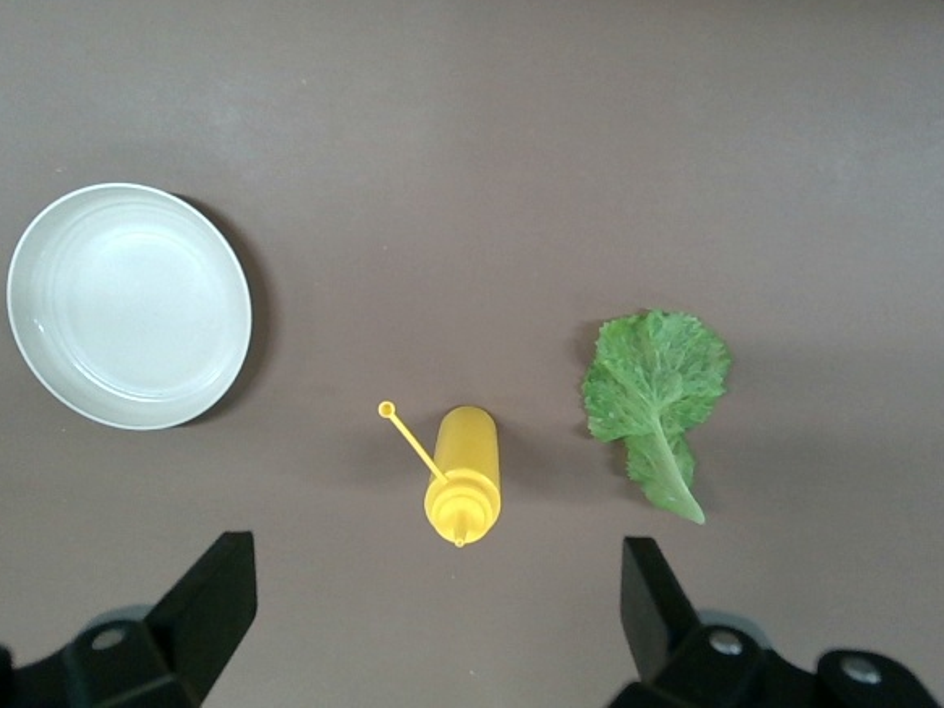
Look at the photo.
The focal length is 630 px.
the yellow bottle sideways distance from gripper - 0.1 centimetres to the right
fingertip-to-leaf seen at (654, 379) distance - 36.2 centimetres
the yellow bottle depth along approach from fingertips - 21.0 centimetres
